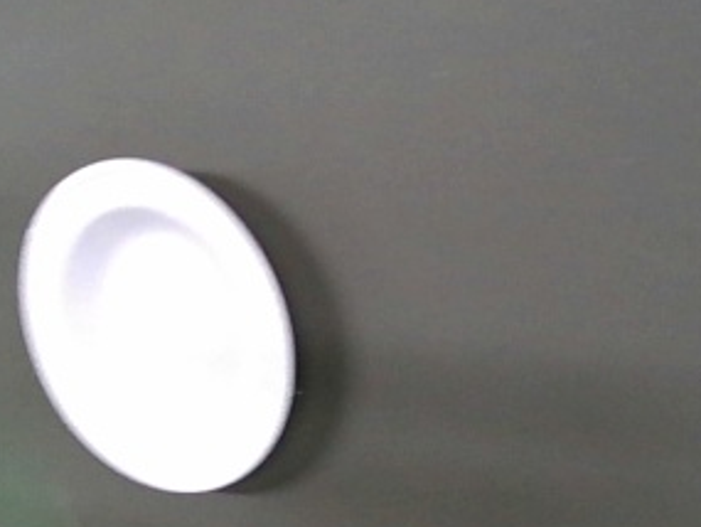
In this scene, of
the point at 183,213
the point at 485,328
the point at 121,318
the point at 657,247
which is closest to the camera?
the point at 657,247

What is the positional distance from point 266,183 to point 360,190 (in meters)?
0.065

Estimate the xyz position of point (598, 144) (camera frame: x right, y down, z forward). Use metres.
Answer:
(0.125, -0.059, 0.475)

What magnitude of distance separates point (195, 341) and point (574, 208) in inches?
10.49

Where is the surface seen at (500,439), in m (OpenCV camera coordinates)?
(0.086, 0.101, 0.537)

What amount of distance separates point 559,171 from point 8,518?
0.553 metres

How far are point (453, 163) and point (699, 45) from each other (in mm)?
140

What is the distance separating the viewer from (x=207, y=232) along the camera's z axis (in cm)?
57.6

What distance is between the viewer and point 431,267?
53.8 cm

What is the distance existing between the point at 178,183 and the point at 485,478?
0.252 meters

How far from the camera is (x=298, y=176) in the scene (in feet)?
1.871

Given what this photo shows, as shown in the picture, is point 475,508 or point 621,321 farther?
point 475,508

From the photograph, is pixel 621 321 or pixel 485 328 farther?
pixel 485 328

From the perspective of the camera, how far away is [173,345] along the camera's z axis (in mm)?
634

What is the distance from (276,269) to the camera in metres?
0.594

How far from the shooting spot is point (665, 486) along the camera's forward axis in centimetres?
49.2

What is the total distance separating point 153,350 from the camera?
64.3cm

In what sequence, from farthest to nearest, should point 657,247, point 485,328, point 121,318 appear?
point 121,318 → point 485,328 → point 657,247

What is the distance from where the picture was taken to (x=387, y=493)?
58.7 centimetres

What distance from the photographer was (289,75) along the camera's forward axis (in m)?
0.559

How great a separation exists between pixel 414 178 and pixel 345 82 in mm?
66

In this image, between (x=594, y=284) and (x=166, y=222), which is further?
(x=166, y=222)

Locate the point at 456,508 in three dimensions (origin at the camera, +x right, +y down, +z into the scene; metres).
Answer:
(0.064, 0.147, 0.562)
